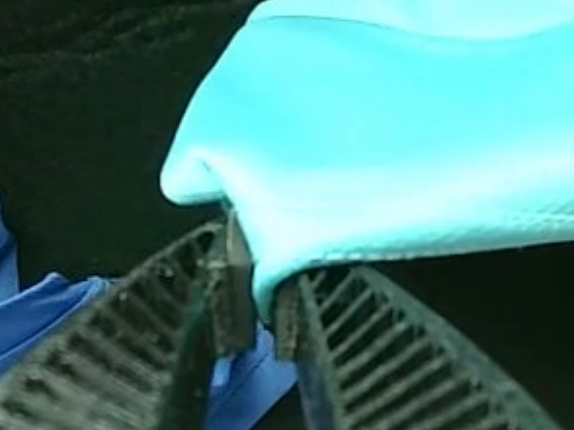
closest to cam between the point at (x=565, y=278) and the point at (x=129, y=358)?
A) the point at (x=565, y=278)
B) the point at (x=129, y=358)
B

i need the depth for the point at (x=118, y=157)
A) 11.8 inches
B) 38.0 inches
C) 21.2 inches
A

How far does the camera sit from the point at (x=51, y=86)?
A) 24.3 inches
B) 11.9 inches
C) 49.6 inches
B

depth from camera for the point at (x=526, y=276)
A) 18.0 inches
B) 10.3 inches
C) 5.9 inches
B

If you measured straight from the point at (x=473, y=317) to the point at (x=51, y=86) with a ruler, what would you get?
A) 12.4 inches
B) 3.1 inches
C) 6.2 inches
C

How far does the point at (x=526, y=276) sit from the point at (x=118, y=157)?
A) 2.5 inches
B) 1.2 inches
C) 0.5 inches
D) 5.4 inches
D

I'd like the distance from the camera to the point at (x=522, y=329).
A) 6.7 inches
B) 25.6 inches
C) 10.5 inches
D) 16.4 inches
C

